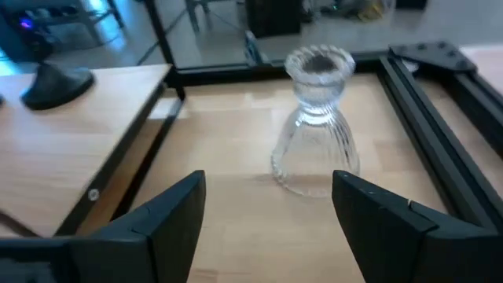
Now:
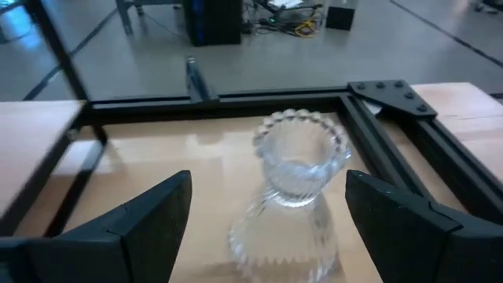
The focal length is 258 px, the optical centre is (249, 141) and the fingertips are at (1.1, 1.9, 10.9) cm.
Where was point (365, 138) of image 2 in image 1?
[400, 94]
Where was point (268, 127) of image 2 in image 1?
[298, 56]
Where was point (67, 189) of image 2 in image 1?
[158, 127]
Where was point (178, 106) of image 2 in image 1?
[238, 71]
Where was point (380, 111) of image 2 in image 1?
[418, 69]
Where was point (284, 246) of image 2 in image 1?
[315, 159]
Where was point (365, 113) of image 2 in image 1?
[402, 71]
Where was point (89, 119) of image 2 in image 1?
[173, 80]
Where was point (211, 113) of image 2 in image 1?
[265, 77]
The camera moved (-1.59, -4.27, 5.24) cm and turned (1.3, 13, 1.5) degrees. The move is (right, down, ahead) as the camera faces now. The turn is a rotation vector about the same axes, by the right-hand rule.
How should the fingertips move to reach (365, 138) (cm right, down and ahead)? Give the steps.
Same point in image 1: (400, 94)
Lens distortion: small
With the camera's turn undone = (400, 94) rotated by (-1.3, -13, -1.5) degrees = (328, 101)
Shift in x = 328 - 365 = -37 px
Pixels from centre = 328 - 249 = 79 px
Depth = (focal length · move right - pixels from centre · move ahead) / shift = (258 · (-1.59) - 79 · 5.24) / (-37) = (-410.22 - 413.96) / (-37) = -824.18 / (-37) = 22.3 cm
Right of the camera ≈ 10.2 cm
Down from the camera ≈ -0.2 cm
Offset = (right, down, depth) - fingertips = (10.2, -0.2, 22.3) - (1.1, 1.9, 10.9) = (9.1, -2.1, 11.4) cm
Between the fingers? no
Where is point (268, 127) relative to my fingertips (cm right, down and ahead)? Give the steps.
Same point in image 1: (298, 56)
Lens distortion: small
With the camera's turn undone = (298, 56) rotated by (-1.3, -13, -1.5) degrees = (237, 63)
Shift in y = 63 - 127 = -64 px
Pixels from centre = 63 - 141 = -78 px
Depth = (focal length · move down - pixels from centre · move ahead) / shift = (258 · (-4.27) - (-78) · 5.24) / (-64) = (-1101.66 - (-408.72)) / (-64) = -692.94 / (-64) = 10.8 cm
Right of the camera = (x - centre x) · depth / focal length = (268 - 249) · 10.8 / 258 = 0.8 cm
Down from the camera = (y - centre y) · depth / focal length = (127 - 141) · 10.8 / 258 = -0.6 cm
Offset = (right, down, depth) - fingertips = (0.8, -0.6, 10.8) - (1.1, 1.9, 10.9) = (-0.3, -2.5, -0.1) cm
Between the fingers? no
